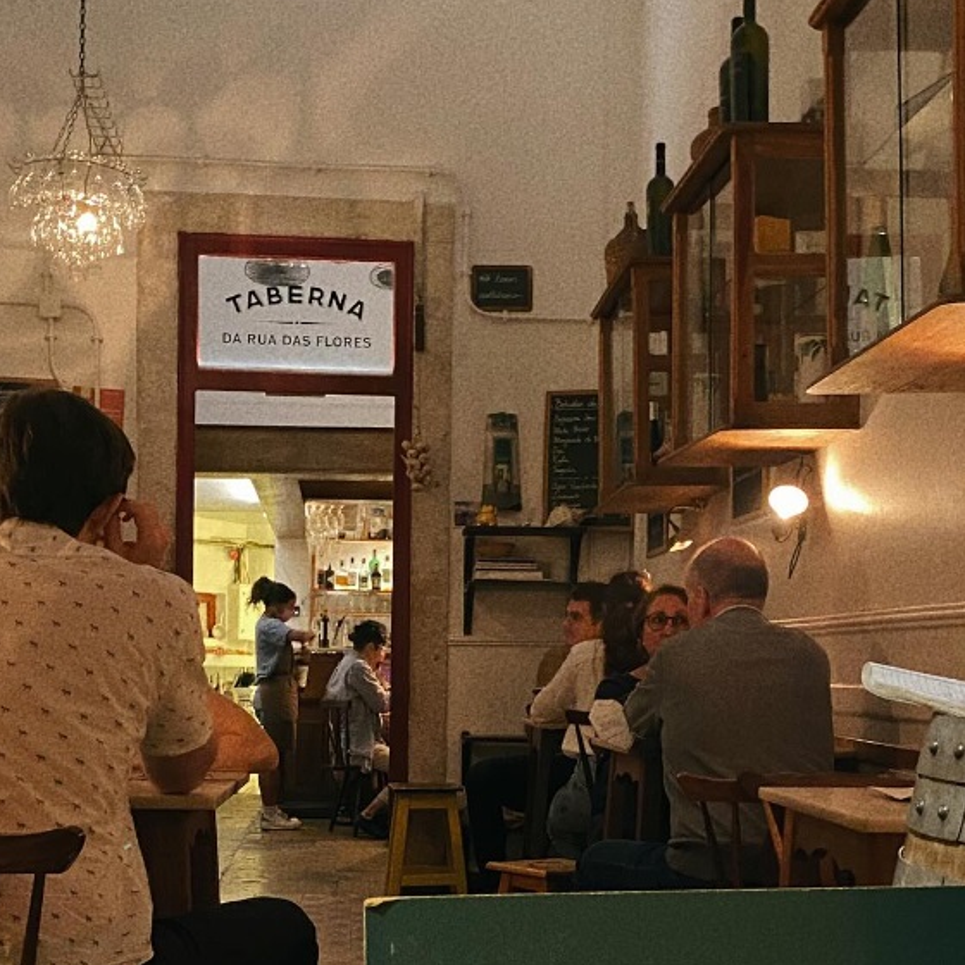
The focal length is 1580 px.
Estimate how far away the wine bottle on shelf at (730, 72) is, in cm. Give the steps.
Edge pixels: (735, 16), (733, 121)
Physical span ≈ 33.0 cm
Span in pixels = √((735 − 733)² + (121 − 16)²) = 105 px
Depth = focal length × physical span ÷ span in pixels = 1580 × 33.0 ÷ 105 = 496.6 cm
